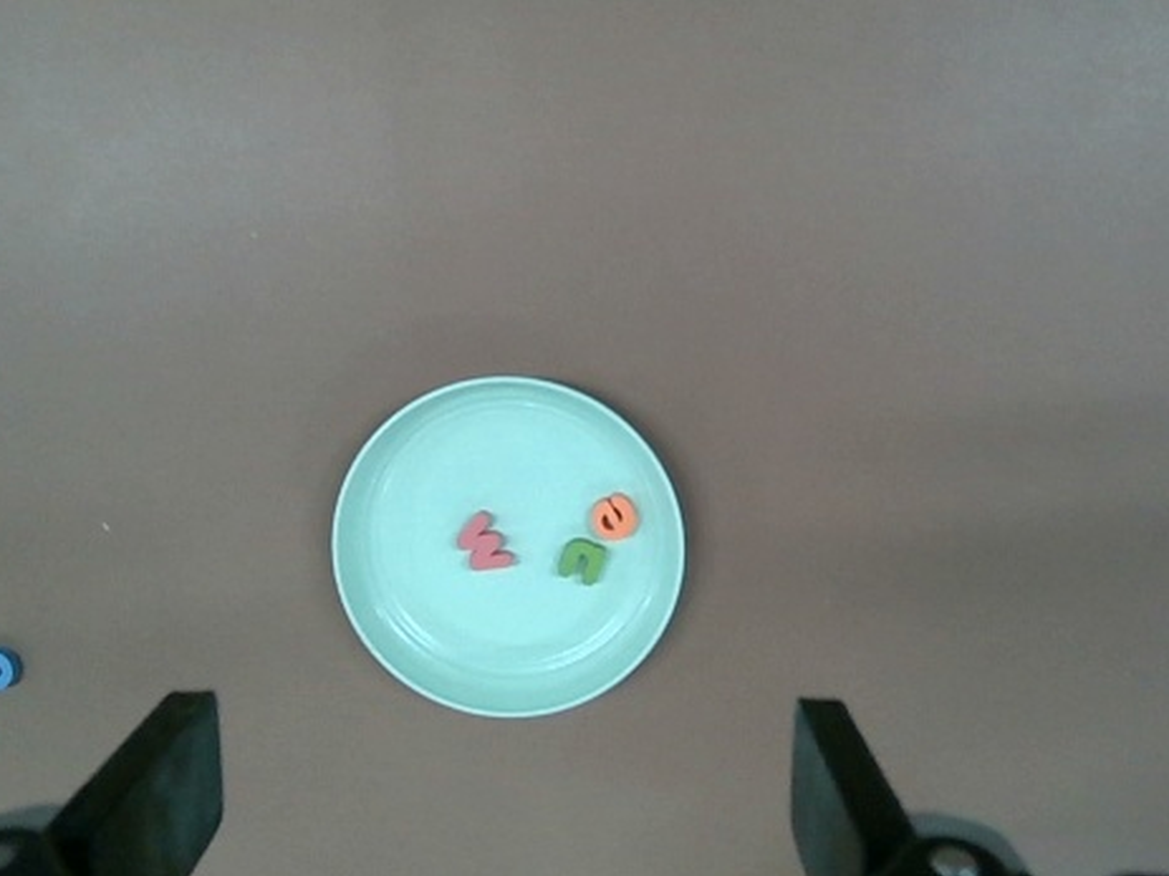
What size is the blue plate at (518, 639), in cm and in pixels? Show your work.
Real size: about 19.7 cm
Edges: (334, 546), (682, 546)
Size in pixels = 682 - 334 = 348 px
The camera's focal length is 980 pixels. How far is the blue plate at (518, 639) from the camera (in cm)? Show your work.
Depth = focal length * real size / size in pixels = 980 * 19.7 / 348 = 55.5 cm
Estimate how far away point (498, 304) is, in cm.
55.5
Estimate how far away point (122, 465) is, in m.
0.577
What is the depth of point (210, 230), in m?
0.556
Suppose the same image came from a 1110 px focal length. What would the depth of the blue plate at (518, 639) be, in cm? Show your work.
Depth = focal length * real size / size in pixels = 1110 * 19.7 / 348 = 62.8 cm
